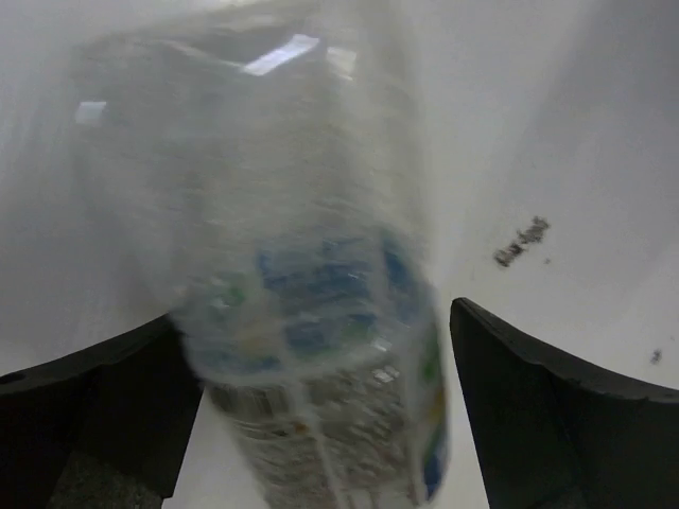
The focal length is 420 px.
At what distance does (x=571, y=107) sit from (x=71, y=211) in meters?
0.184

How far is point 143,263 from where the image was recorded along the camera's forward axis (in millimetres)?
137

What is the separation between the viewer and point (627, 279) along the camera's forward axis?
0.747 ft

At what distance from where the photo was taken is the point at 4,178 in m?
0.115

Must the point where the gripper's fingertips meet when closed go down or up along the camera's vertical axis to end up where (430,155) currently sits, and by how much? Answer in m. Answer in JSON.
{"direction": "up", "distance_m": 0.055}

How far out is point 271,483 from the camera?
11.2 centimetres

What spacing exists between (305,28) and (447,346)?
0.494 feet

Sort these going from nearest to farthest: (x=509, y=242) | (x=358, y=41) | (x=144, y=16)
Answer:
(x=144, y=16)
(x=358, y=41)
(x=509, y=242)

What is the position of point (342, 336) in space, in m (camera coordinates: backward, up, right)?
(-0.099, -0.020, -0.002)

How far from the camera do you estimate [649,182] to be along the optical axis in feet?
0.658

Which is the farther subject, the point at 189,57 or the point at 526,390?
the point at 189,57

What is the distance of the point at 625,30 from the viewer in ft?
0.525

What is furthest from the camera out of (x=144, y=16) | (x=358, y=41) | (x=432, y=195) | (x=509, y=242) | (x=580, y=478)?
(x=509, y=242)

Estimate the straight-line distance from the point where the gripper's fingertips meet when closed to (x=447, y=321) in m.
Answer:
0.071

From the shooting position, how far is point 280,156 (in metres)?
0.128

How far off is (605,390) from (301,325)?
62mm

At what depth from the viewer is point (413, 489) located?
0.124 meters

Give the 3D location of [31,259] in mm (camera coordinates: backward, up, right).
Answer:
(-125, -2, -97)

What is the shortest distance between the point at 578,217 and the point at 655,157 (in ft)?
0.152

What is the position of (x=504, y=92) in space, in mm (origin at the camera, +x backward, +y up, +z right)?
(-154, 59, 58)

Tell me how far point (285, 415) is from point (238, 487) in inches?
4.95

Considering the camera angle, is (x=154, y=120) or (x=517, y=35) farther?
(x=517, y=35)

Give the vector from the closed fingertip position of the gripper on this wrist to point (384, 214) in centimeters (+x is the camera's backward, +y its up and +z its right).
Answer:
(-0.8, 3.3, 1.9)

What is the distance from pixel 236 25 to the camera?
0.117 m

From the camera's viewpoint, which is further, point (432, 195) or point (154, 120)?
point (432, 195)

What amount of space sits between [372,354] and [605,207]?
159mm

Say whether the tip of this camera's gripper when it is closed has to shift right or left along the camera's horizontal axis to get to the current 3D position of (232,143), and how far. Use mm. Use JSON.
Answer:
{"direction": "left", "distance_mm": 29}
